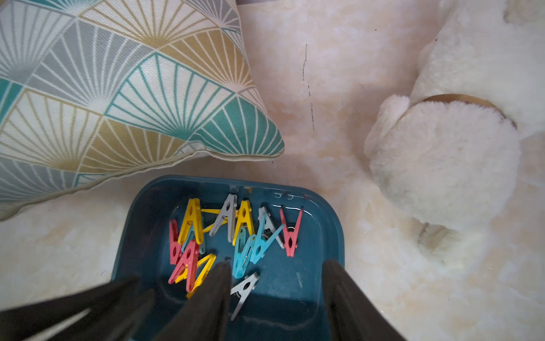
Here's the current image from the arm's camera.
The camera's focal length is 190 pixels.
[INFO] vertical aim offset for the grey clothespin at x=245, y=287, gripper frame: Down by 14.5 cm.
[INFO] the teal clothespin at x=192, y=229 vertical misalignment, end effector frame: Down by 10.1 cm.
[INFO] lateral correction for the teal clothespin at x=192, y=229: Left.
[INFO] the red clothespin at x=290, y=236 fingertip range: 15.4 cm.
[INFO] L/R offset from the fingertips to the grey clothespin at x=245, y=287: Left by 3.8 cm.
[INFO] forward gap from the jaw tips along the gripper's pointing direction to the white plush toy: 8.8 cm.
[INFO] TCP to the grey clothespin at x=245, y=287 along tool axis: 9.0 cm.
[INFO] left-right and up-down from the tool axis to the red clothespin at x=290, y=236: Right by 1.9 cm; down by 9.4 cm.
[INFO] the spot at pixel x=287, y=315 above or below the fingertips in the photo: Below.
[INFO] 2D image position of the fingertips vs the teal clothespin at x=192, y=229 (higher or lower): Lower.
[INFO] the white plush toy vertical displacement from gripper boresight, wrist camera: Up by 2.9 cm.
